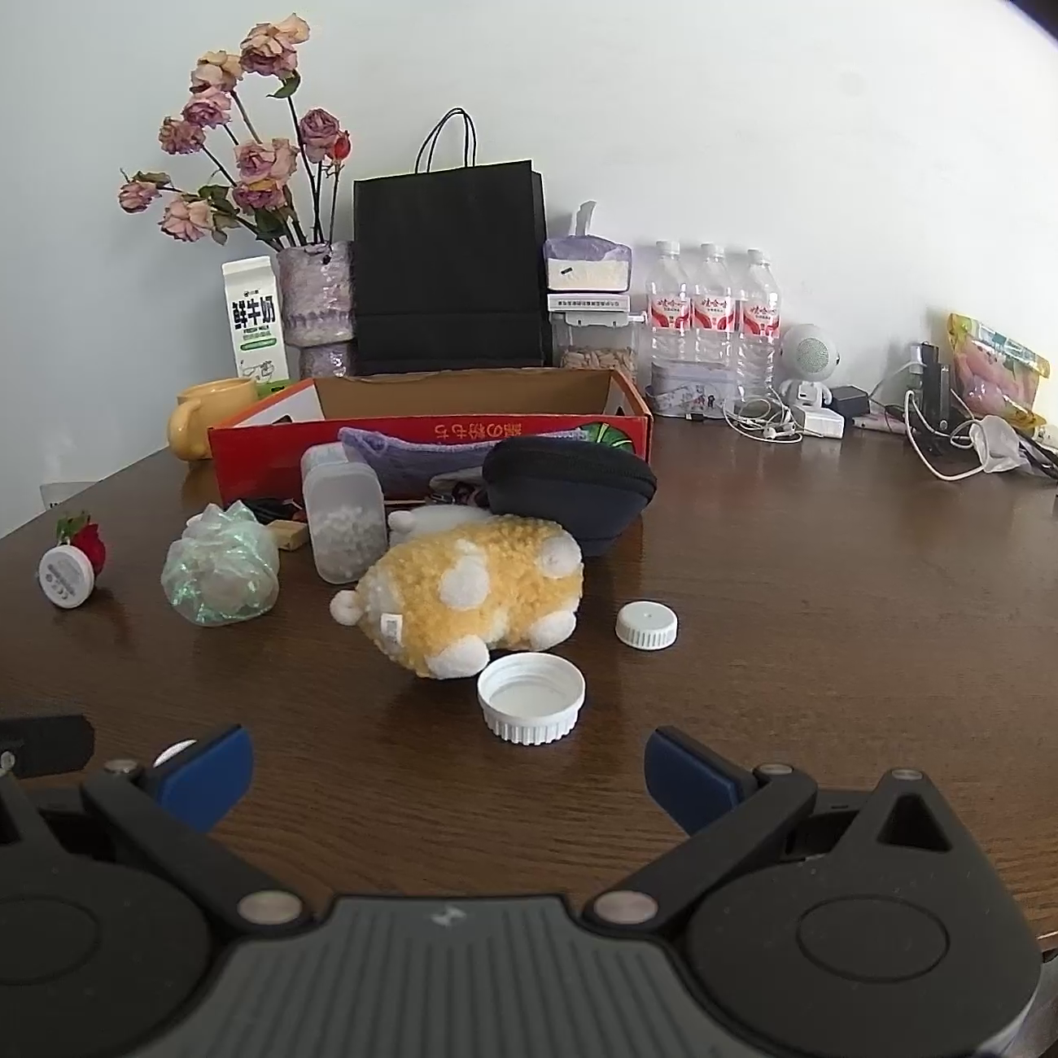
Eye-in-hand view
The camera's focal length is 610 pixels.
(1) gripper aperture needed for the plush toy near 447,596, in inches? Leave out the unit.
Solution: 2.2
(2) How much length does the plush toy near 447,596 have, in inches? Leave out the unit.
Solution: 3.8
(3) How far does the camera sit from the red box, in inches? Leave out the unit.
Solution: 16.9
